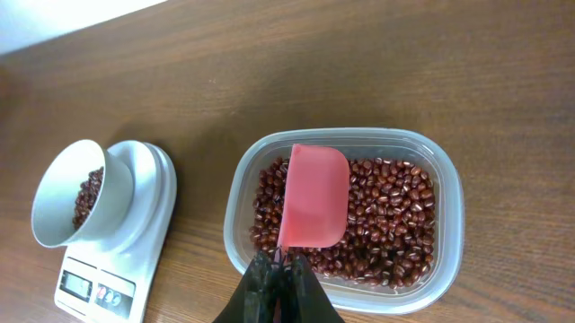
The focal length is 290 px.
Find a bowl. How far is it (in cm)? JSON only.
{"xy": [83, 157], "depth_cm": 35.2}
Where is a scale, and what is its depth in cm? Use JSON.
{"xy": [109, 266], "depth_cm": 33.7}
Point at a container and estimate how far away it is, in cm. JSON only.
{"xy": [364, 143], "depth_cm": 21.0}
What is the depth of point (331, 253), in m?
0.218
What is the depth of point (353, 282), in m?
0.196
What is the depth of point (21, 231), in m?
0.485
